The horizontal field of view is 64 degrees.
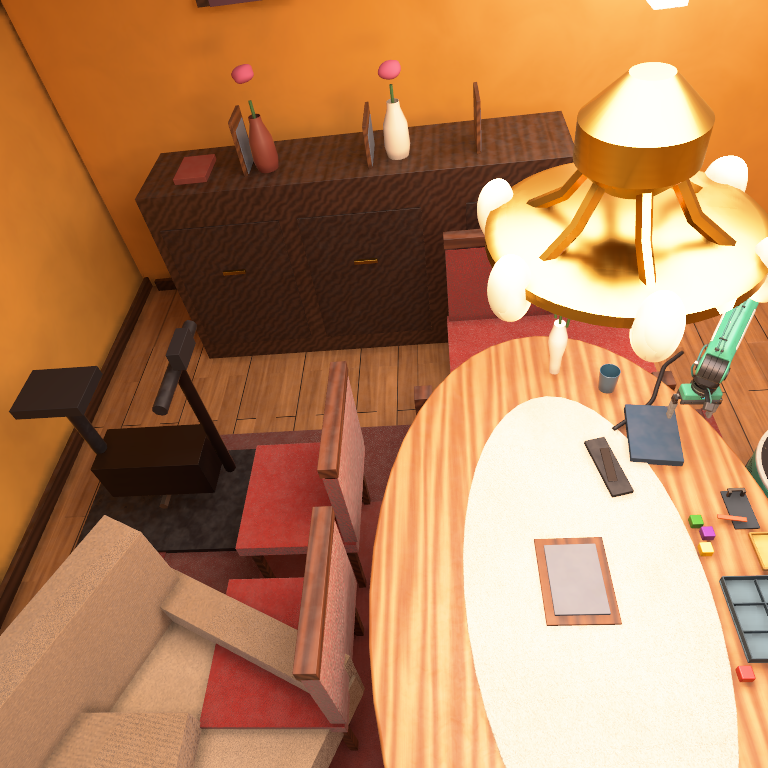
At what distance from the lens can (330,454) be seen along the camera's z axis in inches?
76.42

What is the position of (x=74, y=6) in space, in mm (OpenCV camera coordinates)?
(-1510, -1842, 2994)

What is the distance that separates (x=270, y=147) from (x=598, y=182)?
2293 mm

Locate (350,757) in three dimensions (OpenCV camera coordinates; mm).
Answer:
(-118, 1317, 2164)

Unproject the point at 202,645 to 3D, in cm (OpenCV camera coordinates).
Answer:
(-61.8, 89.0, 208.8)

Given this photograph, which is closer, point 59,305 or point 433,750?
point 433,750

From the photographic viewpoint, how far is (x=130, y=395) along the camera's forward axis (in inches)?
140.49

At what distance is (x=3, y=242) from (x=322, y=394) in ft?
5.618

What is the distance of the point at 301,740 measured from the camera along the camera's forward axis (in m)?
1.855

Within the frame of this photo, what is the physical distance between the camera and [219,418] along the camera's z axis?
3362 mm

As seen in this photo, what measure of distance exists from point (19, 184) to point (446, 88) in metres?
2.229

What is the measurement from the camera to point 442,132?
2984 millimetres

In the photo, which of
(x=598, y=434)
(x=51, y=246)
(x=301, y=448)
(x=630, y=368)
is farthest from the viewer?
(x=51, y=246)

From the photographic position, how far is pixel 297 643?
1.553 m

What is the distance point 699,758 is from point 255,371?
2.773 m

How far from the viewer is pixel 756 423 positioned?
9.588ft

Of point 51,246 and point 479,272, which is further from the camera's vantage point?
point 51,246

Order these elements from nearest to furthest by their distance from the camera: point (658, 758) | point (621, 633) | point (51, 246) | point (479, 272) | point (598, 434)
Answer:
point (658, 758)
point (621, 633)
point (598, 434)
point (479, 272)
point (51, 246)

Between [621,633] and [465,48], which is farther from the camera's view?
[465,48]

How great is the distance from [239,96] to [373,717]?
119.89 inches

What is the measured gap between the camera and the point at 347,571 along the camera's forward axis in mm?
2017

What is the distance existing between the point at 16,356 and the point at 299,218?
1.525 m

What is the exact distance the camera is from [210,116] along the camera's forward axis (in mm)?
3378
